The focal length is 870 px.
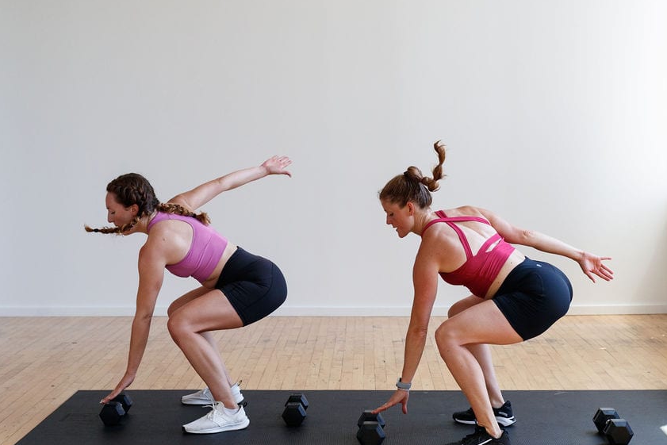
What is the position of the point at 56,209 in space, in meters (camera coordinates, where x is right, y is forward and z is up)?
(-1.97, 6.25, 0.10)

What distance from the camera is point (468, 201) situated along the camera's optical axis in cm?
616

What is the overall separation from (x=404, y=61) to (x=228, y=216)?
1.65m

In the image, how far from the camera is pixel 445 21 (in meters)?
6.04

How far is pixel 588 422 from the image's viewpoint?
367 cm

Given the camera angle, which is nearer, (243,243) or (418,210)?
(418,210)

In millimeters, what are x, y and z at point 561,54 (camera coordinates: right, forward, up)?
(1582, 6017, 1169)

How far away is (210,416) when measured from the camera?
3636 mm

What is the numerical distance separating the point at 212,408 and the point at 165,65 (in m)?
3.03

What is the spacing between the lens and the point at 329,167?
6151mm

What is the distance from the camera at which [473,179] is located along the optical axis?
20.1 ft

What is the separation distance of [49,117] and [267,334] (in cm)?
222

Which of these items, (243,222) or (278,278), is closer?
(278,278)

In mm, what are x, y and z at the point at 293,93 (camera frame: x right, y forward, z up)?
(-284, 6125, 909)

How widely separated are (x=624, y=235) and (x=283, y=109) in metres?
2.56

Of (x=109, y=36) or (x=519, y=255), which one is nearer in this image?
(x=519, y=255)

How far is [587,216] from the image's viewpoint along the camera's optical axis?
6.09 meters

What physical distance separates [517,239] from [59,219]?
12.5 feet

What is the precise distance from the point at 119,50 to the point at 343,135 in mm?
1685

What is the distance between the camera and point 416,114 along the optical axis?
611 cm

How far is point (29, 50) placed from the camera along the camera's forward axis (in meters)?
6.17
